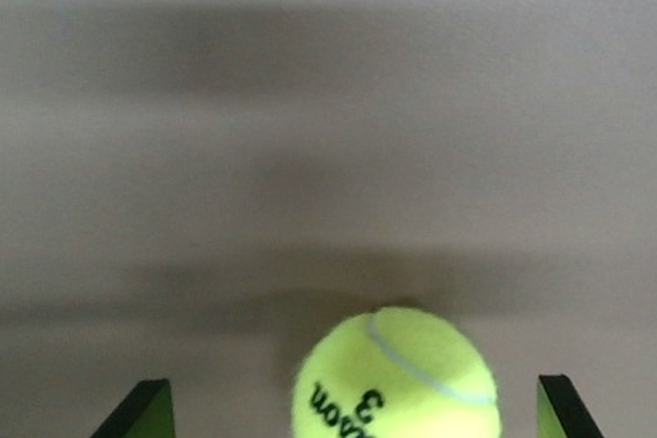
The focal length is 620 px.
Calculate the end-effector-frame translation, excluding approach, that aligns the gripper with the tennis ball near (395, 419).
Correction is 1.0 cm right and 1.6 cm down.
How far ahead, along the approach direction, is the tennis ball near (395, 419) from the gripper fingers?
Roughly 1.4 cm ahead of the tips.
